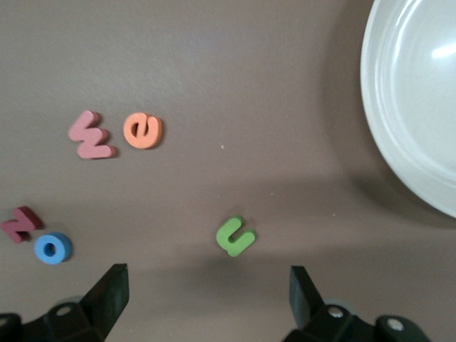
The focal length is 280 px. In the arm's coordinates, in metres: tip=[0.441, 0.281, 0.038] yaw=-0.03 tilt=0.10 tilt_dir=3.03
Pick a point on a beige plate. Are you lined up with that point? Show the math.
Beige plate: pixel (420, 107)
Spot straight below the gripper: (220, 246)
Offset right in the image ≈ 0.131 m
Offset up in the image ≈ 0.098 m
Image right, in the arm's axes = (cos(yaw), sin(yaw)) = (cos(-0.03), sin(-0.03)) = (1.000, -0.030)
Image up, in the arm's axes = (-sin(yaw), cos(yaw)) = (0.030, 1.000)
Move = offset right × image right + offset up × image up = 0.131 × (1.000, -0.030) + 0.098 × (0.030, 1.000) = (0.134, 0.094) m
Goal = tip + move = (0.441, 0.281) + (0.134, 0.094) = (0.575, 0.375) m
Length of the move = √(0.134² + 0.094²) = 0.164 m
Lined up (within 0.02 m)? 0.164 ≥ 0.02, so no
